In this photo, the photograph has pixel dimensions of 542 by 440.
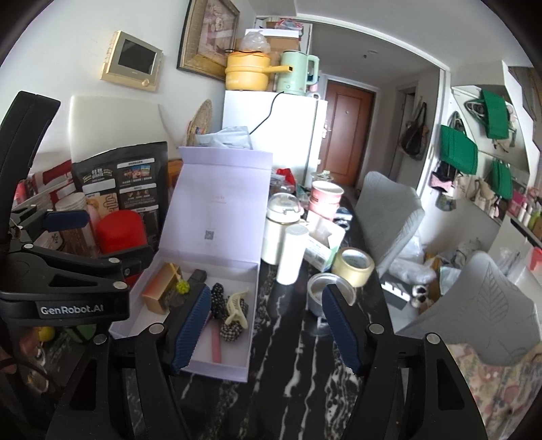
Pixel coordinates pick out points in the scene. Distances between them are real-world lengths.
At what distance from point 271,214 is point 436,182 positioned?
1712 millimetres

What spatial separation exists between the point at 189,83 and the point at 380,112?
3.223 metres

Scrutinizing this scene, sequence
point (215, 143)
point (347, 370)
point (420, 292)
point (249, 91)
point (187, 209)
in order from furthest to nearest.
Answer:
point (420, 292) > point (249, 91) > point (215, 143) > point (187, 209) > point (347, 370)

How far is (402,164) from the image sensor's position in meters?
1.965

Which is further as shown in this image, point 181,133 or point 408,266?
point 408,266

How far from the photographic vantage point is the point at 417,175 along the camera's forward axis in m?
1.571

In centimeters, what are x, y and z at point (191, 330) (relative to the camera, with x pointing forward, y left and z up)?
(8.5, 3.5, -4.6)

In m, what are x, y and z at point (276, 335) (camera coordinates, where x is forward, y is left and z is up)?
(0.338, -0.019, -0.186)

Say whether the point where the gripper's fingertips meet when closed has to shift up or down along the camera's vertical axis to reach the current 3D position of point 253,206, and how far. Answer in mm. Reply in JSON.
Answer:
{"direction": "up", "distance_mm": 90}

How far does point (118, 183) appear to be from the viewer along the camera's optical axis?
13.89 inches

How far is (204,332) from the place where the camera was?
320 mm

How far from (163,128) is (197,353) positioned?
2.191 ft

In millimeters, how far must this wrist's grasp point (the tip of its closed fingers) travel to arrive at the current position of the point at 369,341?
72

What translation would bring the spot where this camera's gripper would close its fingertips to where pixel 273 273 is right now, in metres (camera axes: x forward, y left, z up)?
(0.351, -0.016, -0.062)

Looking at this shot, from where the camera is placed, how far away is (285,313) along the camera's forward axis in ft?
1.260

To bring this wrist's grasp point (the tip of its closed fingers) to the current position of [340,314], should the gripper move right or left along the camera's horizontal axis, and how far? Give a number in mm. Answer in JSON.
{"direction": "right", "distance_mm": 35}

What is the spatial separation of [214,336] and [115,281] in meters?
0.269

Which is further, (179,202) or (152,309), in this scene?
(179,202)

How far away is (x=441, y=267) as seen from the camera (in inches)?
50.31

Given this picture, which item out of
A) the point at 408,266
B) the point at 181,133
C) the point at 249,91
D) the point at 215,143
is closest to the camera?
the point at 215,143

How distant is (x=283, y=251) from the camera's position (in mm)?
420

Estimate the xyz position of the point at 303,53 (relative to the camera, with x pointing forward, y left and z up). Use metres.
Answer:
(0.736, -0.180, 0.869)

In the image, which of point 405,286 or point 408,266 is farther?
point 408,266

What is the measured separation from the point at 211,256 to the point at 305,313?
22.2 centimetres

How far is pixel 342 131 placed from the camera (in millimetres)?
3292

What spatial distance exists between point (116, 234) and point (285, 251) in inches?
12.81

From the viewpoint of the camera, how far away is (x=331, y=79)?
9.057 ft
